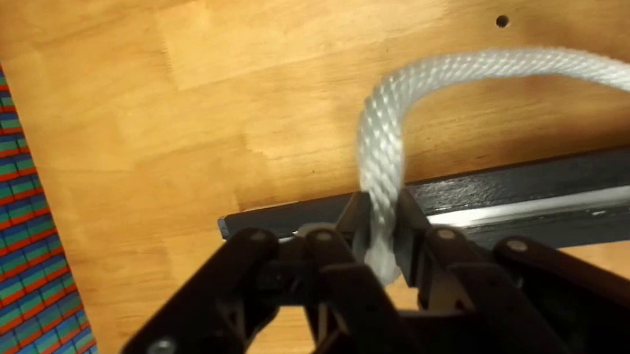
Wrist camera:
The distance separating the surface at (538, 255) and the black bar seen at (468, 192) is roughly 21.5 cm.
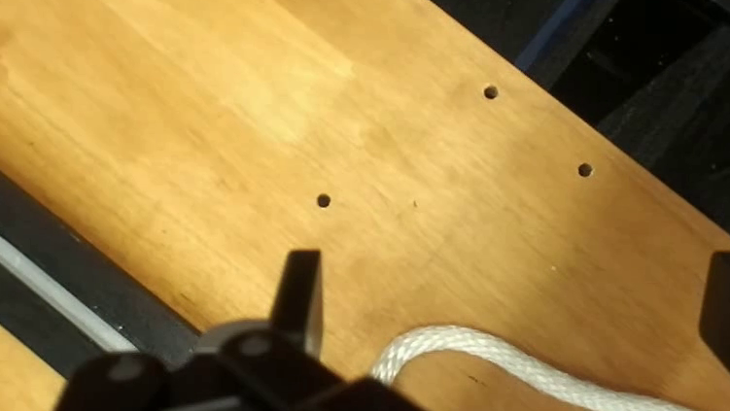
The distance separating the tabletop seen at (245, 91) and the surface at (578, 260) is roughly 25.0 cm.
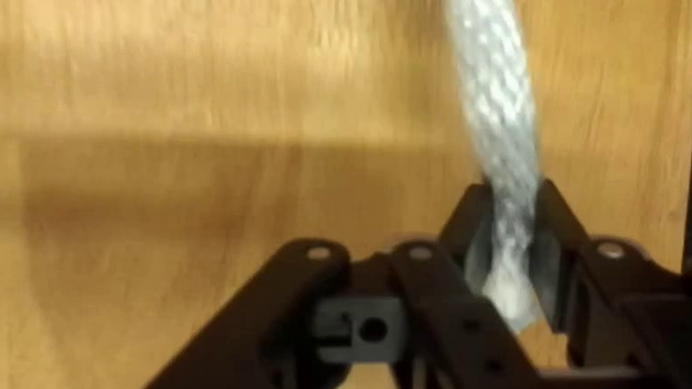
The distance separating the surface at (41, 160) and the surface at (679, 322) is roughly 16.5 cm.
